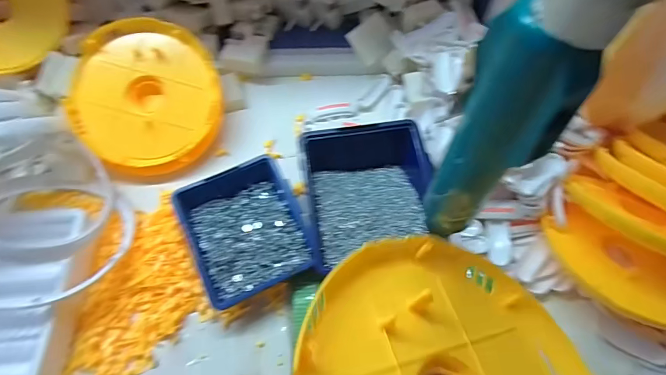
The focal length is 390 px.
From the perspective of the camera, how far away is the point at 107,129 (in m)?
0.484

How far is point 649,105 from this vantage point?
1.286 ft

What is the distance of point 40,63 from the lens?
529mm

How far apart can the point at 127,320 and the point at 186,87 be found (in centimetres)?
29.0

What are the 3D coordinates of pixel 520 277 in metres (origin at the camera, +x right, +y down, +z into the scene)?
(0.207, 0.099, 0.426)

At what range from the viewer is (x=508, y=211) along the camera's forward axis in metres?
0.455

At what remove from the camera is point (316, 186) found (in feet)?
1.517

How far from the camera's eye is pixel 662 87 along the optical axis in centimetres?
37.4

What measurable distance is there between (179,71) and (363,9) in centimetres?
29.2

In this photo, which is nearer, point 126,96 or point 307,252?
point 307,252

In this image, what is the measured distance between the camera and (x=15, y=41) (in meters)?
0.536

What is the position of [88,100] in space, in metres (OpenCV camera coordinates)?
(-0.309, -0.110, 0.489)

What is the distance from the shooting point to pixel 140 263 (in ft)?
1.414

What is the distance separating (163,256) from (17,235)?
0.436ft

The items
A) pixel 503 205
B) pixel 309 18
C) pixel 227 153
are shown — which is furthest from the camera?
pixel 309 18

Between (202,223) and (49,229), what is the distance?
150 millimetres

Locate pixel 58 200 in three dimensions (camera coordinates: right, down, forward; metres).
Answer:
(-0.348, 0.016, 0.488)

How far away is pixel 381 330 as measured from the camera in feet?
0.692

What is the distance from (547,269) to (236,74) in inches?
18.75

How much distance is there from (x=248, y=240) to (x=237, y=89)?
24.6 cm

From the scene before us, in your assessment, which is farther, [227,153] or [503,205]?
[227,153]

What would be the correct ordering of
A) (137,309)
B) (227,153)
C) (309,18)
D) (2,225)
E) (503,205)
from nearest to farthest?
(2,225)
(137,309)
(503,205)
(227,153)
(309,18)

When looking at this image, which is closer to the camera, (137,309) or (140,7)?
(137,309)
